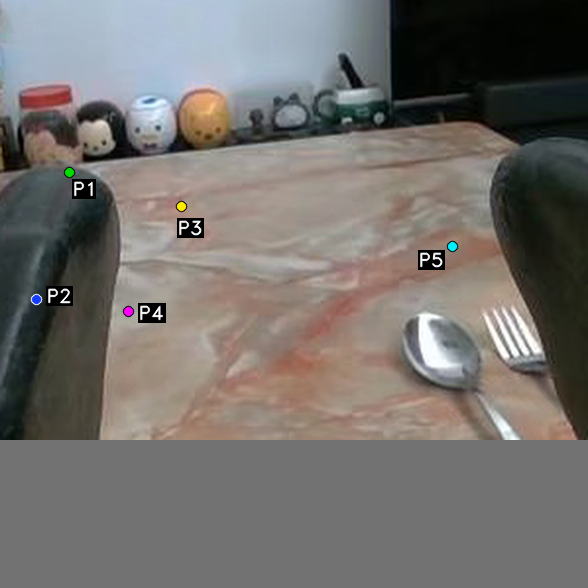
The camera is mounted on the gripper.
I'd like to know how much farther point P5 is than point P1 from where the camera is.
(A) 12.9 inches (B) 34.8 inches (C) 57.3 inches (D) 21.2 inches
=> (D)
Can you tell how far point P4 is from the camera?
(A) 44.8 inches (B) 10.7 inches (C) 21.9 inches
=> (C)
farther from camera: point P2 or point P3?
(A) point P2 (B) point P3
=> (B)
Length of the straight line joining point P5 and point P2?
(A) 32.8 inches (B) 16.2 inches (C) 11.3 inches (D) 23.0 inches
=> (D)
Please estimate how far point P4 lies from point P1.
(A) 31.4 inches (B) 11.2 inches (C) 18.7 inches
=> (C)
